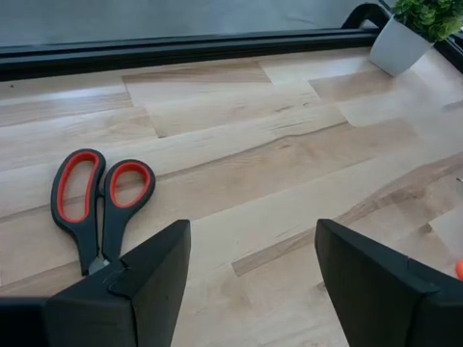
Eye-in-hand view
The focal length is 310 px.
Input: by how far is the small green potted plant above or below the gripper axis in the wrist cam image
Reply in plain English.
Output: The up/down move of the end effector in its own frame that lines it up with the small green potted plant is 4.3 inches up.
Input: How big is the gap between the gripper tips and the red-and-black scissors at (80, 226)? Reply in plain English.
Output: The straight-line distance between the gripper tips and the red-and-black scissors at (80, 226) is 6.3 inches.
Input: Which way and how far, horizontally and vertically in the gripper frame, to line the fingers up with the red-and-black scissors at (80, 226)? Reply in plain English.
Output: To line the gripper up with the red-and-black scissors at (80, 226) in its own frame, it should move 4.5 inches left and 2.1 inches down.
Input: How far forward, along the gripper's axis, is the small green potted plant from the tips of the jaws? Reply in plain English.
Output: The forward offset of the small green potted plant from the gripper's fingertips along the tool axis is 13.7 inches.
